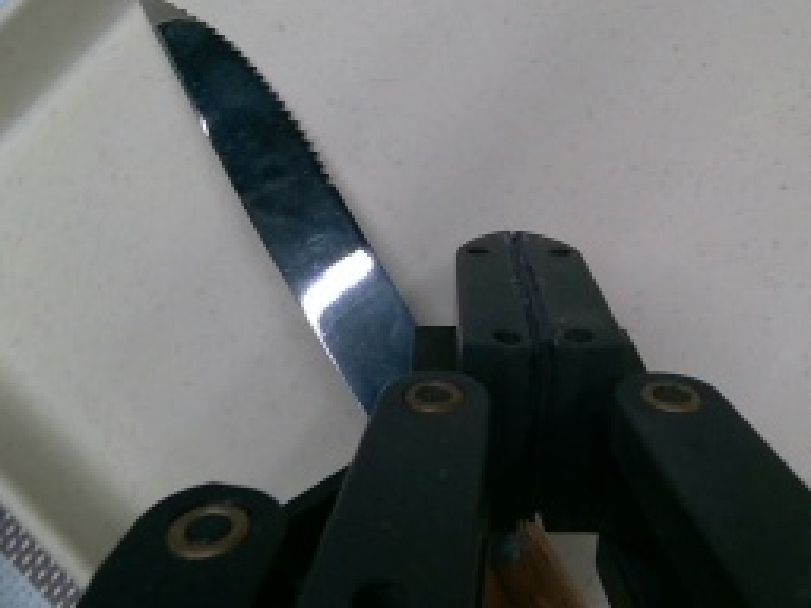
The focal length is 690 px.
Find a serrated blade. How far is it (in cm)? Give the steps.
Location: (340, 286)
Edge pixels: (248, 209), (322, 165)
Apparent span = √((322 - 248)² + (209 - 165)²) = 86 px
Actual span ≈ 1.5 cm
Distance = focal length · actual span / apparent span = 690 · 1.5 / 86 = 12.0 cm
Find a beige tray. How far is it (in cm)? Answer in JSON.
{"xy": [790, 106], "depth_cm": 11.9}
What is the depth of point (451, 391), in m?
0.071
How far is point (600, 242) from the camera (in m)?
0.115
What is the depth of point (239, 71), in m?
0.125
